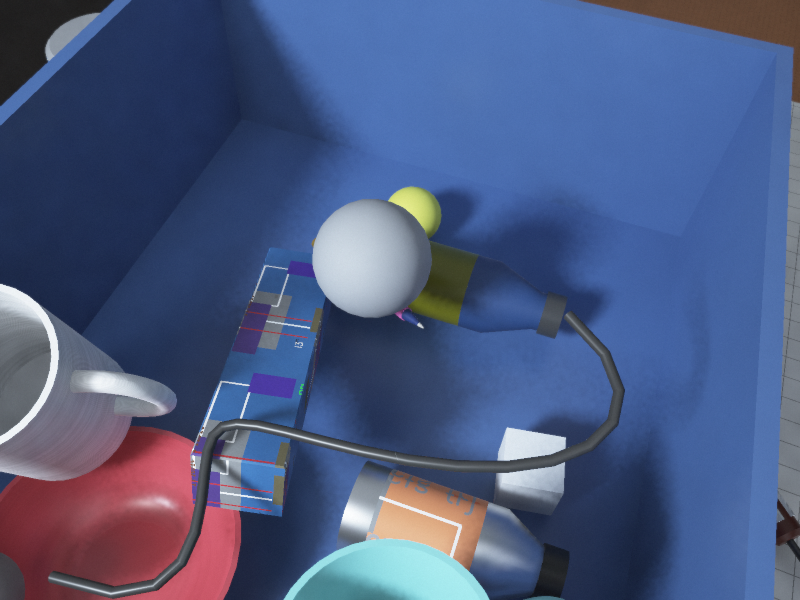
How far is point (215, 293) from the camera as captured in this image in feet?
1.709

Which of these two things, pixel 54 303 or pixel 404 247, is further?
pixel 54 303

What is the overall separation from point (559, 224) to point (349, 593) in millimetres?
367

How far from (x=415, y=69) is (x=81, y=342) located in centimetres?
31.2

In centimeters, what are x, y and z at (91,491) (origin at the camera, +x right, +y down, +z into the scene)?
(-17.7, 11.0, 41.5)

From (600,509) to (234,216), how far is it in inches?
13.42

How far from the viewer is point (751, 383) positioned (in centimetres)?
30.4

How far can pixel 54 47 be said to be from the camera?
1.676 feet

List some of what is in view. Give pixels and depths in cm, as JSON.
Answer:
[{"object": "cube", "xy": [533, 483], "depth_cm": 40.7}, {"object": "mug", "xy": [63, 408], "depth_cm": 31.7}]

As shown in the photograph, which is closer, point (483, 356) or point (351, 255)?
point (351, 255)

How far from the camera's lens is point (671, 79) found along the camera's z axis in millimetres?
471

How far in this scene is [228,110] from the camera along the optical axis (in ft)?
1.987

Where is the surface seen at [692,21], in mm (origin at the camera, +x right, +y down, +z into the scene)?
(845, -804, 2089)

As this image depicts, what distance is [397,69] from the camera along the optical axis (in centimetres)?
53.8

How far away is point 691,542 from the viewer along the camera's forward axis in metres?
0.319

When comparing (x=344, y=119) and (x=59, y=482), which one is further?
(x=344, y=119)

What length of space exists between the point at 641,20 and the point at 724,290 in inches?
7.12

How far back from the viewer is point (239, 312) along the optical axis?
0.512 meters
